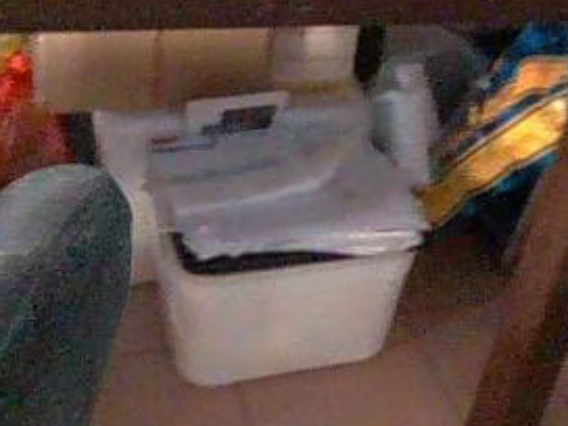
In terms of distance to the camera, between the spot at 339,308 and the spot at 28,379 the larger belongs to the spot at 339,308.
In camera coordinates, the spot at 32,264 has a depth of 0.08 m.
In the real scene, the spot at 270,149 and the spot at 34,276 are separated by 1.04 m, point to point.
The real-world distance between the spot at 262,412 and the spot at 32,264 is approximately 1.06 m.
